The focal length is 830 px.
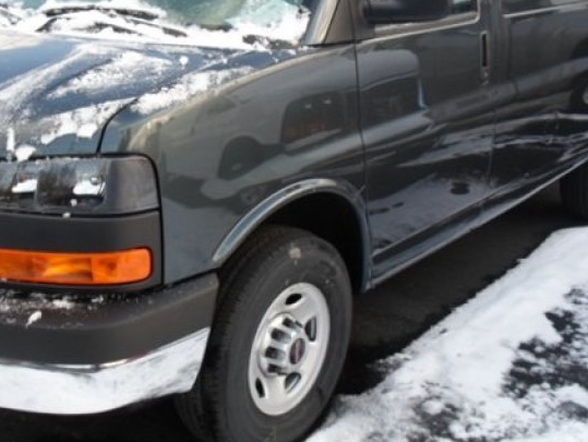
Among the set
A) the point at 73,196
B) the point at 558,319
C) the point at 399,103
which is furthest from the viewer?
the point at 558,319

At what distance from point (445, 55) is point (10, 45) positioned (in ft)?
5.93

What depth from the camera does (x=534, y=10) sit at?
430 cm

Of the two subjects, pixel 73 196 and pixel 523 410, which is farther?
pixel 523 410

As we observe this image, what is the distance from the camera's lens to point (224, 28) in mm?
2953

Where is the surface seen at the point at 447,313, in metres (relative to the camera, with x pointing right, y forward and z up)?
(0.77, 4.34, -0.46)

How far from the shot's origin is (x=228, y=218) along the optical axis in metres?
2.61

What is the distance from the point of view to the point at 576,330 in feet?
13.7

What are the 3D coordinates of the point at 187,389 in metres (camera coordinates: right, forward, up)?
(-0.34, 2.65, -0.53)

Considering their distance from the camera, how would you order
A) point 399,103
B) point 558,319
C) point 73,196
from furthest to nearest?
point 558,319 > point 399,103 > point 73,196

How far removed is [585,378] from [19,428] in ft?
7.75

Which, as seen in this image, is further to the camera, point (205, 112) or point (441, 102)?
point (441, 102)

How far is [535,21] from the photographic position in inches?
170

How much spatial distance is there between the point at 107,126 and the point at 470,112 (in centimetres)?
203

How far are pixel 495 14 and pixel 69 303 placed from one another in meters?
2.54

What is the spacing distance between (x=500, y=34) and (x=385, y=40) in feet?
3.32

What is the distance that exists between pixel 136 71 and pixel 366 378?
1.78 meters

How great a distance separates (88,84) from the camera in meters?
2.51

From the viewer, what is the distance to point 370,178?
321cm

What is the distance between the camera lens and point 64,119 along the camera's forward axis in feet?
7.73

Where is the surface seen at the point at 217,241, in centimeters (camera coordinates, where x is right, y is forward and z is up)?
(-24, 259, -6)

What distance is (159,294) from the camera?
2.45m

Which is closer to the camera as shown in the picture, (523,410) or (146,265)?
(146,265)
